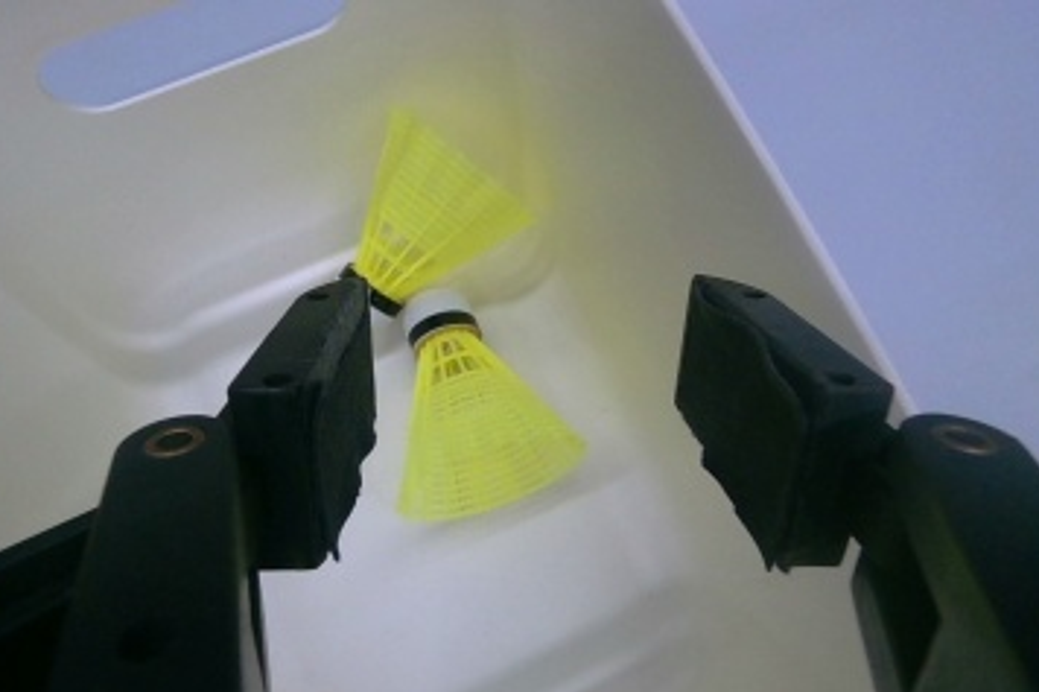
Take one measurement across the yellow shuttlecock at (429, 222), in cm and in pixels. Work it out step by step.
True size: about 4.6 cm
Edge pixels: (383, 153), (457, 265)
Apparent size = sqrt((457 - 383)^2 + (265 - 153)^2) = 134 px
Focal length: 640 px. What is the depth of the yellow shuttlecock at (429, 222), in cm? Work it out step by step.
Depth = focal length * true size / apparent size = 640 * 4.6 / 134 = 22.0 cm
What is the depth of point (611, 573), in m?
0.237
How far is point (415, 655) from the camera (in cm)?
23.0
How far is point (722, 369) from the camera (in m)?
0.098
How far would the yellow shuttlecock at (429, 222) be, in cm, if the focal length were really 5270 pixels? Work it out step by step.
Depth = focal length * true size / apparent size = 5270 * 4.6 / 134 = 180.9 cm
